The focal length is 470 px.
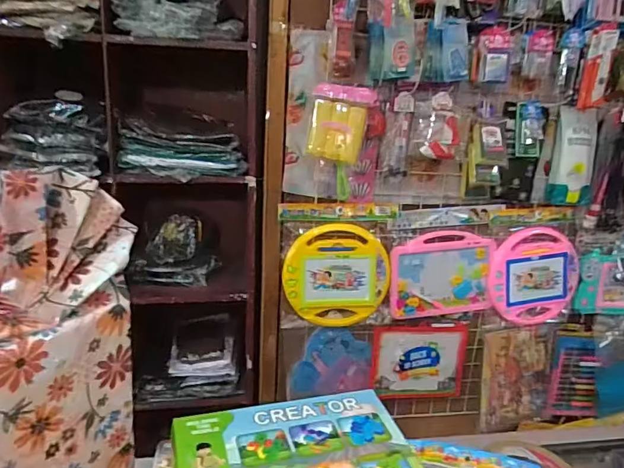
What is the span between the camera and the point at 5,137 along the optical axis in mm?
1093

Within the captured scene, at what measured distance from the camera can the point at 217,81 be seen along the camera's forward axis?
137.7 centimetres

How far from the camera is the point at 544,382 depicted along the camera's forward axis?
143.5 cm

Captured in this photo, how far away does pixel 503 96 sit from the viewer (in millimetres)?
1217

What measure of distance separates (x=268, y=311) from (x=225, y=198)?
1.319 feet

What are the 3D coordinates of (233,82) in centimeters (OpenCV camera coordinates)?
(-23.4, -44.9, 139.6)

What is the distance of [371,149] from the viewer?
1199 millimetres

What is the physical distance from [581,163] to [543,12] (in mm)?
398

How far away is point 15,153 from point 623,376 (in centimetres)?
177.7

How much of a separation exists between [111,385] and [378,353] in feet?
3.649

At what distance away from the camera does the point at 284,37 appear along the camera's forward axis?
3.642 ft

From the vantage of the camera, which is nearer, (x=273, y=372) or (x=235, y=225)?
(x=273, y=372)

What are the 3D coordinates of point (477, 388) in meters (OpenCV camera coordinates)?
(0.505, 0.472, 1.435)

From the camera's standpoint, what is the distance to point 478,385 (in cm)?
142.1

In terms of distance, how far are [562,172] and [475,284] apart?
37.5cm

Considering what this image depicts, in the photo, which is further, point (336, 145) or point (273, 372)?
point (273, 372)

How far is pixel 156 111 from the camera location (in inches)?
52.50

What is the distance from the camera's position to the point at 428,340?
135.0 cm

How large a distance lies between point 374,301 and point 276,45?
27.47 inches

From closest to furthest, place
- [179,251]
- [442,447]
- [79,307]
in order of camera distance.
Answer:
[79,307] < [442,447] < [179,251]

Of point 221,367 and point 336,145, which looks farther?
point 221,367

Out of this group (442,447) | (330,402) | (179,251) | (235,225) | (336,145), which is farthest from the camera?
(235,225)

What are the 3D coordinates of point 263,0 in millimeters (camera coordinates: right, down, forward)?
(-112, -540, 1085)
